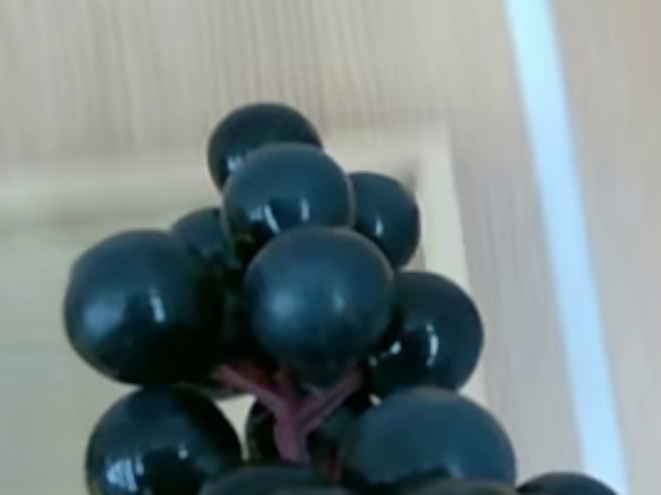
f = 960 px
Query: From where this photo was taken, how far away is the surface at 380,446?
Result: 11.1 cm
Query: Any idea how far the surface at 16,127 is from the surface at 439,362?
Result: 17.0 cm
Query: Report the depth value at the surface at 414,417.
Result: 11.3 cm
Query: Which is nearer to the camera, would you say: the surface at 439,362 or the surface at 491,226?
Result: the surface at 439,362
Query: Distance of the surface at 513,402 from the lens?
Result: 26.4 cm
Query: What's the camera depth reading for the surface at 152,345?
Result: 12.8 cm
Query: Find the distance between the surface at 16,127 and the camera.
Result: 26.5 cm
